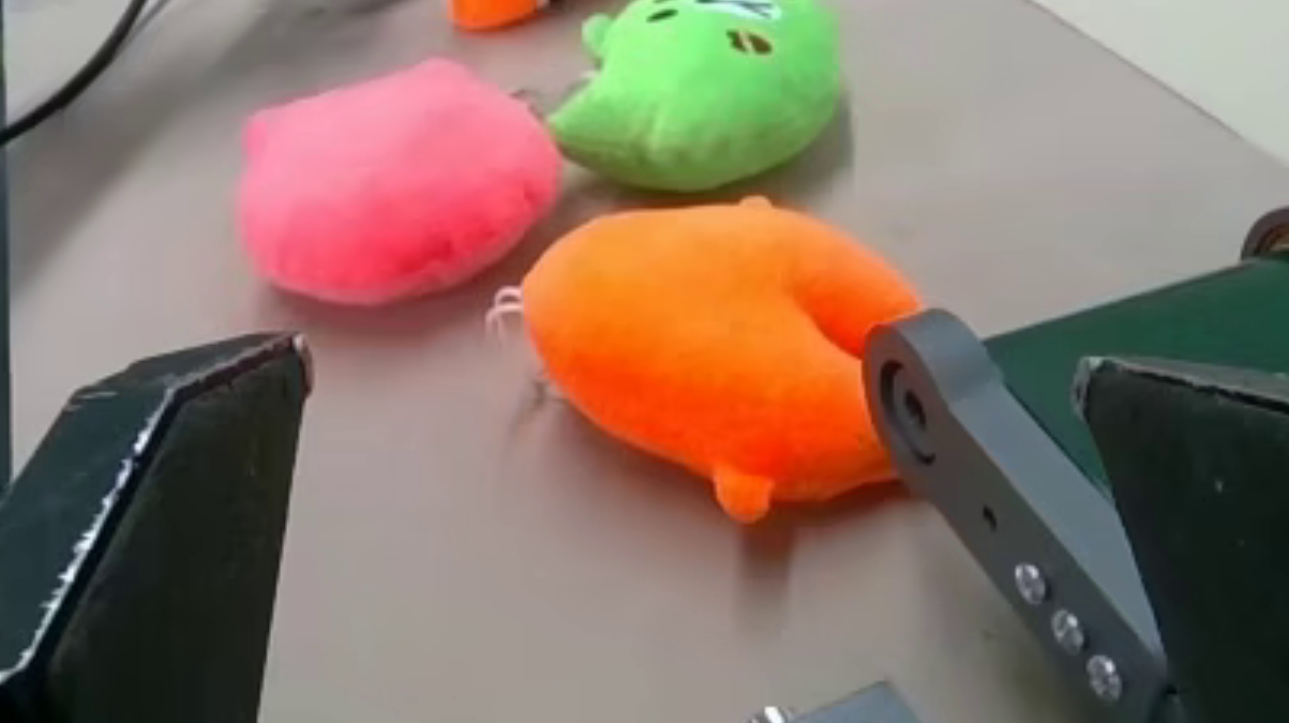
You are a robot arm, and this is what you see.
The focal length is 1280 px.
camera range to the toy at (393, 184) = 36 centimetres
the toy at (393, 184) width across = 9 centimetres
